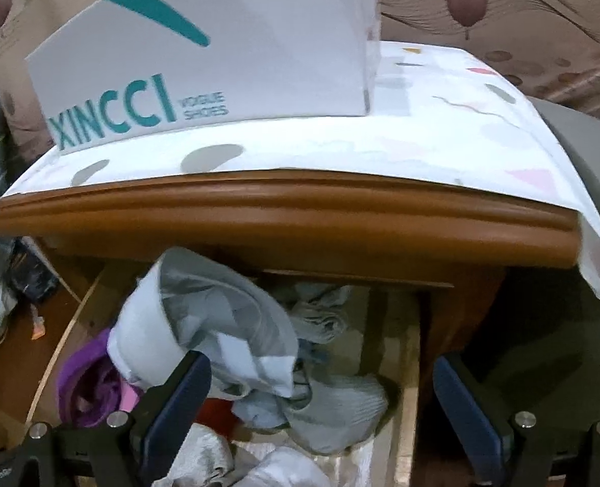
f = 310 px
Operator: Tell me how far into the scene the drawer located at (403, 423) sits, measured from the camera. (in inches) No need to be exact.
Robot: 7 inches
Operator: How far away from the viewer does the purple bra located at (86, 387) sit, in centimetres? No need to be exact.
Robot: 25 centimetres
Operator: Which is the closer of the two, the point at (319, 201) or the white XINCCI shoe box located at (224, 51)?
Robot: the point at (319, 201)
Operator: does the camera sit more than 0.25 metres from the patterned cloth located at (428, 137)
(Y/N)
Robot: N
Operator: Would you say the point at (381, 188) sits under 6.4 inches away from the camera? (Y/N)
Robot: Y
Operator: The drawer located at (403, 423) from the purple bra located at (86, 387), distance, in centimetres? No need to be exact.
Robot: 30 centimetres
